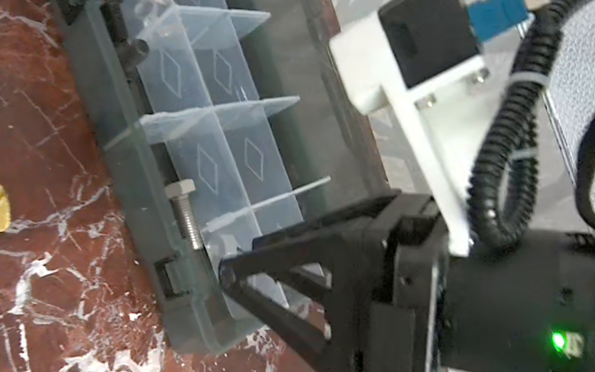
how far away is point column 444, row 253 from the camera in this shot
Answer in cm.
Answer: Depth: 19.5 cm.
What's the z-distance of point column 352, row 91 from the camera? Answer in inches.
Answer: That's 8.4 in.
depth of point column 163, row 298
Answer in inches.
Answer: The camera is 13.4 in from point column 163, row 298.
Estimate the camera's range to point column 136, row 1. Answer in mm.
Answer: About 383 mm.
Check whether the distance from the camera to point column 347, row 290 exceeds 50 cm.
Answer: no
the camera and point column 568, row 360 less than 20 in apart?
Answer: yes
